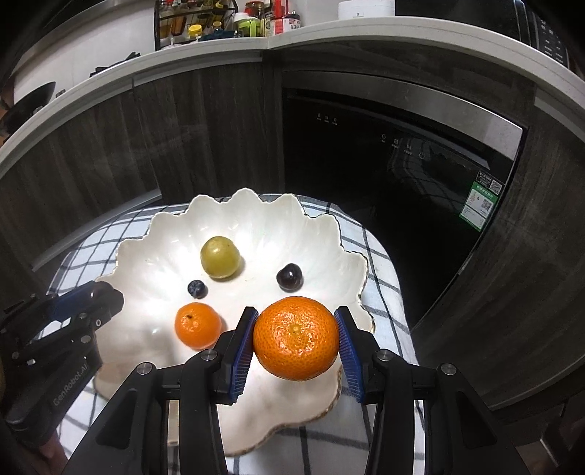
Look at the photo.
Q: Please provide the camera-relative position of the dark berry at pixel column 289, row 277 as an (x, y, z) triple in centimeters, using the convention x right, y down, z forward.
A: [-0.6, 2.7, 23.7]
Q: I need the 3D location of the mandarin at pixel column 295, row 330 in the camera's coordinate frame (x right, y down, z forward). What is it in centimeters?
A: [0.0, 3.4, 9.4]
